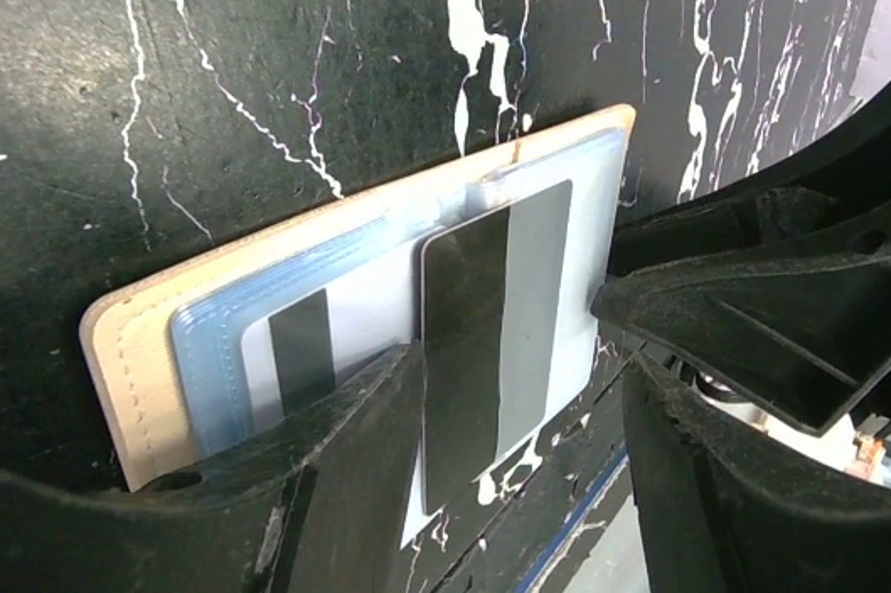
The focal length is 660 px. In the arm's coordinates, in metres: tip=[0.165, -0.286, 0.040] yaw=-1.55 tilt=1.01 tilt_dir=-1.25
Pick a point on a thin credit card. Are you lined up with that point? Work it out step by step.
Thin credit card: pixel (492, 272)
Spot straight below the gripper: (452, 334)
Error right in the picture ≈ 0.015 m
Error up in the picture ≈ 0.010 m
Picture right, in the arm's axes = (cos(yaw), sin(yaw)) = (cos(-1.55), sin(-1.55)) = (0.021, -1.000)
Picture up, in the arm's axes = (-sin(yaw), cos(yaw)) = (1.000, 0.021)
Move = error right × picture right + error up × picture up = 0.015 × (0.021, -1.000) + 0.010 × (1.000, 0.021) = (0.010, -0.015) m
Goal = tip + move = (0.165, -0.286) + (0.010, -0.015) = (0.175, -0.301) m
Length of the move = √(0.010² + (-0.015)²) = 0.018 m
Lined up (within 0.02 m)? 0.018 < 0.02, so yes
